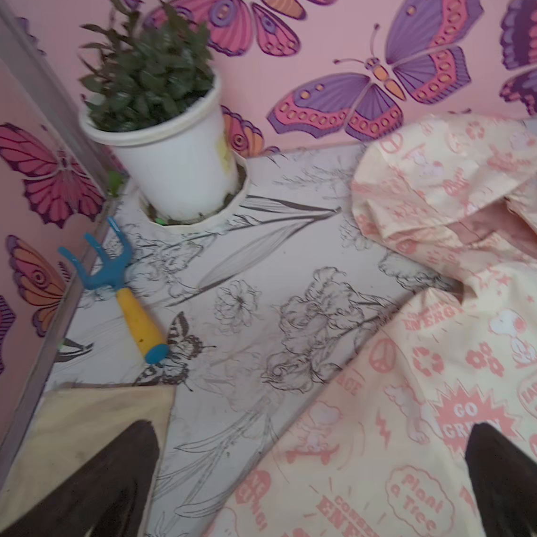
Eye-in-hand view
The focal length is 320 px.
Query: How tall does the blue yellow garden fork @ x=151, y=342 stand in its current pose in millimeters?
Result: 24
